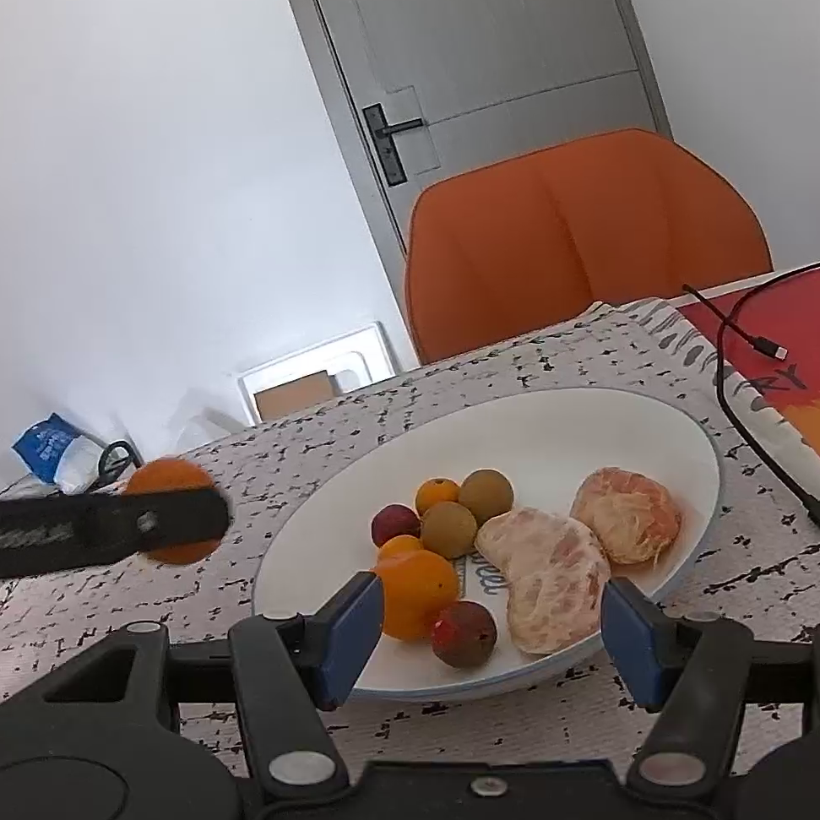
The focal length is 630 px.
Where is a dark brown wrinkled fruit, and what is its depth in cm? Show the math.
Location: (464, 632)
Opposite edges: (436, 620), (493, 649)
Span in pixels = √((493 - 436)² + (649 - 620)²) = 64 px
Physical span ≈ 2.3 cm
Depth = focal length × physical span / span in pixels = 630 × 2.3 / 64 = 22.6 cm
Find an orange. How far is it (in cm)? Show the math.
Location: (417, 582)
Opposite edges: (413, 551), (425, 638)
Span in pixels = √((425 - 413)² + (638 - 551)²) = 88 px
Physical span ≈ 3.5 cm
Depth = focal length × physical span / span in pixels = 630 × 3.5 / 88 = 25.1 cm
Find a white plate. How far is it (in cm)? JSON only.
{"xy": [548, 437], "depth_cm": 33.2}
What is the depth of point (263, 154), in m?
1.562
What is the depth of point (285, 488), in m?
0.431
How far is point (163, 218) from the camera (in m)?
1.602
